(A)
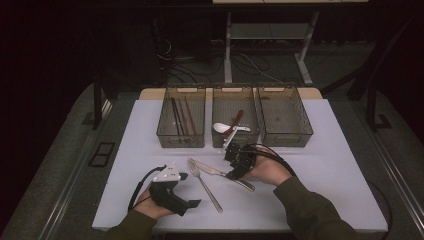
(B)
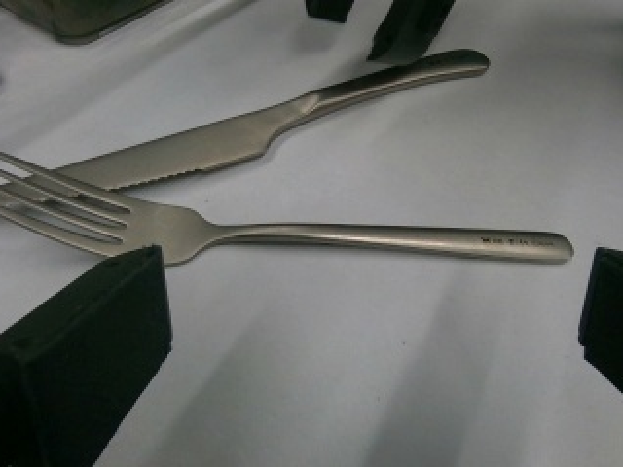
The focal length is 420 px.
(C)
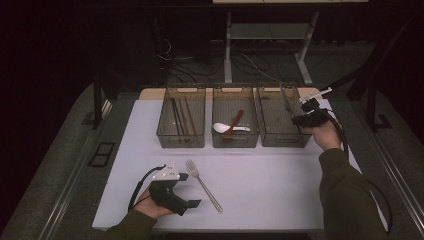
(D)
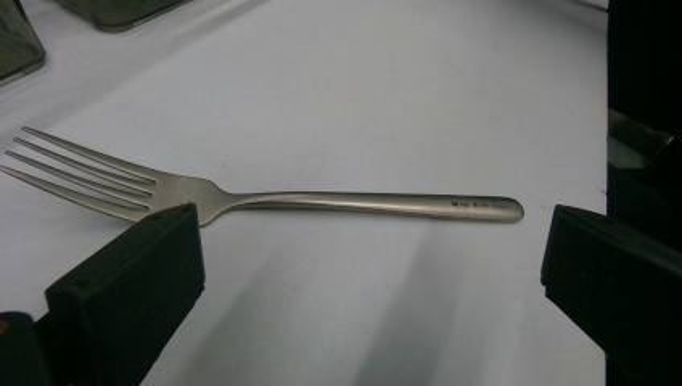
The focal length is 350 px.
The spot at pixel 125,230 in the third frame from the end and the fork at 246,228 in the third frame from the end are 3.6 centimetres apart.
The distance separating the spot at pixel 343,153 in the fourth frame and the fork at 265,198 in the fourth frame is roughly 4.6 centimetres.
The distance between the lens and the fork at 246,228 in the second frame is 14.0 centimetres.
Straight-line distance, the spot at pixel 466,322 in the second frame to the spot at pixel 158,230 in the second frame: 10.2 centimetres.
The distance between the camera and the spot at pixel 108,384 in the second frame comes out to 7.0 centimetres.
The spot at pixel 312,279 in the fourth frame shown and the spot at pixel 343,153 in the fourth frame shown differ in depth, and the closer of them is the spot at pixel 312,279 in the fourth frame shown.
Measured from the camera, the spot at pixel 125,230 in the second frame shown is 13.3 centimetres away.
